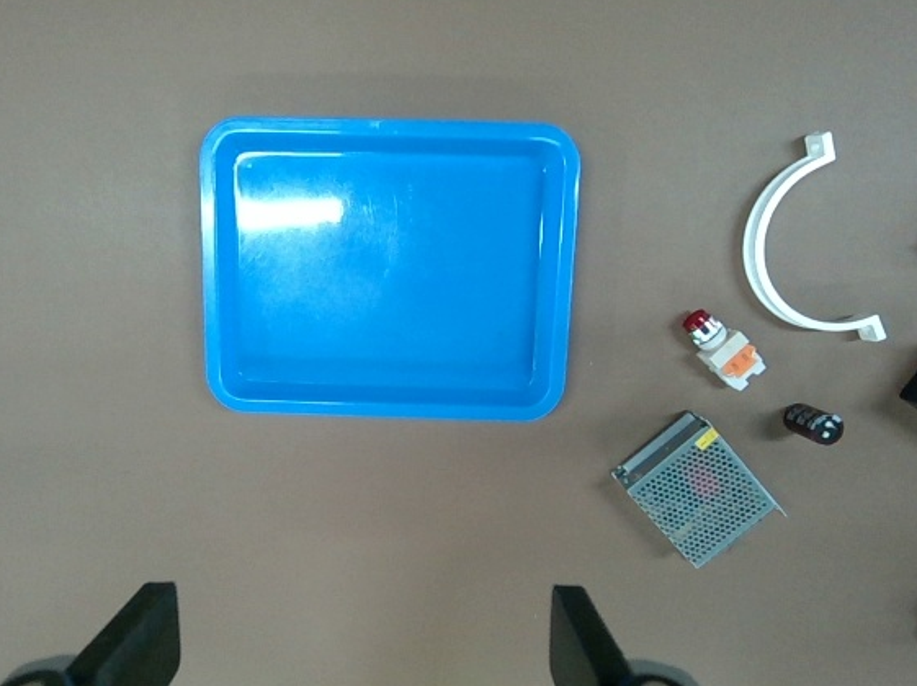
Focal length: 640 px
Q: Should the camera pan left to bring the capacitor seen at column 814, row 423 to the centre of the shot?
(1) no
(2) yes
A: 1
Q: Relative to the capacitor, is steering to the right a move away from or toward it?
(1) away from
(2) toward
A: 2
